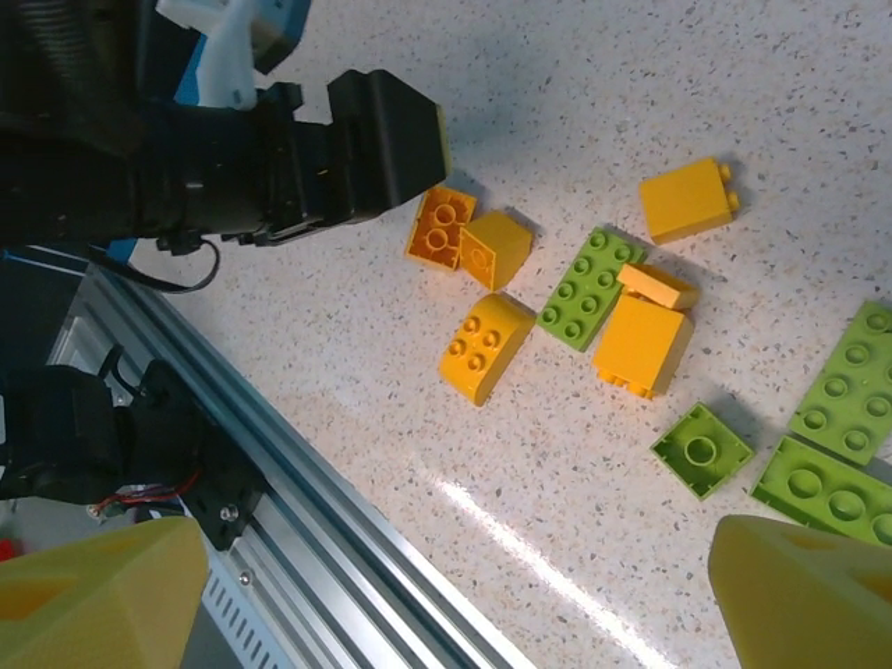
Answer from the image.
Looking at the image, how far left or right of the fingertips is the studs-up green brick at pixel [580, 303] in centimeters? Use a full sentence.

The horizontal offset in the image from the tool tip to the studs-up green brick at pixel [580, 303] is 6.9 cm right.

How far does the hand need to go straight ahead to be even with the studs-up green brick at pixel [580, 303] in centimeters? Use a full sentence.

The along-axis distance from the fingertips to the studs-up green brick at pixel [580, 303] works out to 20.5 cm.

